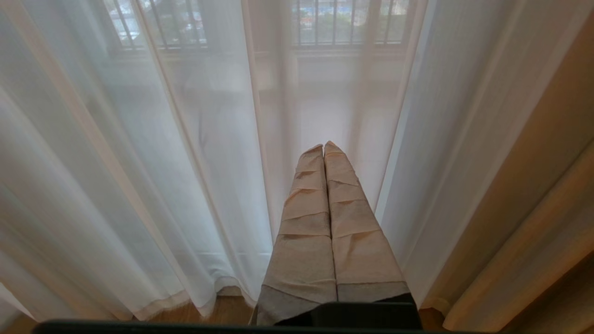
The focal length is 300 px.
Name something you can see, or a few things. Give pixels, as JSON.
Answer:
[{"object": "thicker beige drape", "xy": [533, 195]}]

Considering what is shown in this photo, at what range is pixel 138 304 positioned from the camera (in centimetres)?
122.6

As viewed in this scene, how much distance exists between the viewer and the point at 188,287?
1.20 m

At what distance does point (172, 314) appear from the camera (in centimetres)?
126.5
